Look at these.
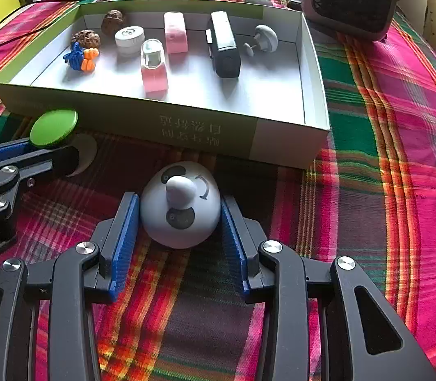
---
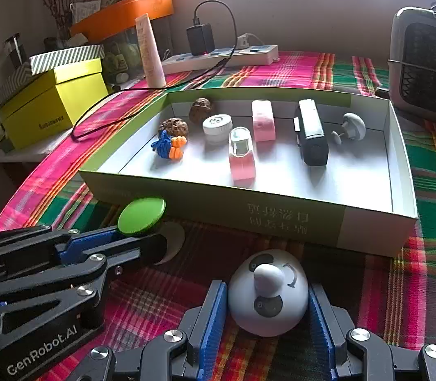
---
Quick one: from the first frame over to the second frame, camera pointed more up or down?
up
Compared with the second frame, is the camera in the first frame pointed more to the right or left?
right
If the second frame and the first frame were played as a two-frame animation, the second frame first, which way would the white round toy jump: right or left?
left
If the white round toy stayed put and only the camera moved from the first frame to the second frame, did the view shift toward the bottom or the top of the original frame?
the top
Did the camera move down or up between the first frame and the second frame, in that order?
up
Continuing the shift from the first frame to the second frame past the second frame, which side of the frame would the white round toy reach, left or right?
right
